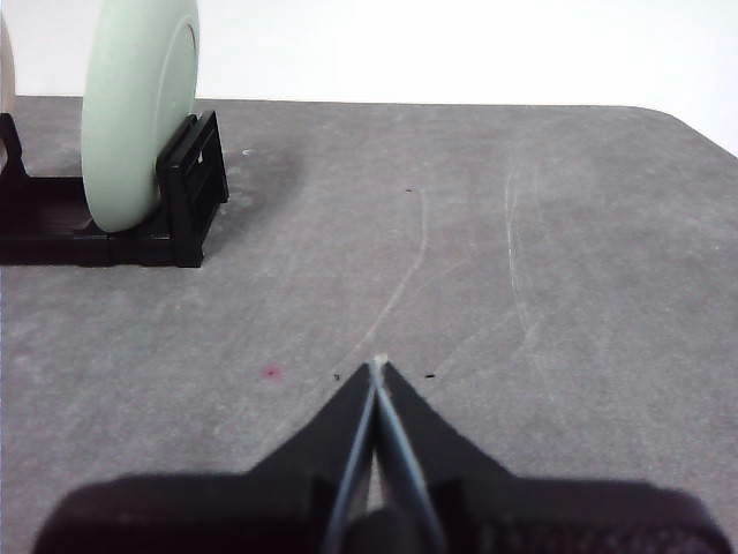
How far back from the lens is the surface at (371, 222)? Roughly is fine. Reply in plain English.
Roughly 443mm from the viewpoint.
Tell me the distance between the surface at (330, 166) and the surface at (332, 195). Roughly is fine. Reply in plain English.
approx 68mm
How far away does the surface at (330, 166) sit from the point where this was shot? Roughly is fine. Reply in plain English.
I'd say 540mm.
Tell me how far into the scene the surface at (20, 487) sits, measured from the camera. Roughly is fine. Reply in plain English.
Roughly 231mm from the viewpoint.
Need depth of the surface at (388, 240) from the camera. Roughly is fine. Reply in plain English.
Maybe 417mm.
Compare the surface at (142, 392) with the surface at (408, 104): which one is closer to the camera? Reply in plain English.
Pretty sure it's the surface at (142, 392).
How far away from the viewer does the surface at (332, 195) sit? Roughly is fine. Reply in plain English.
Roughly 485mm.
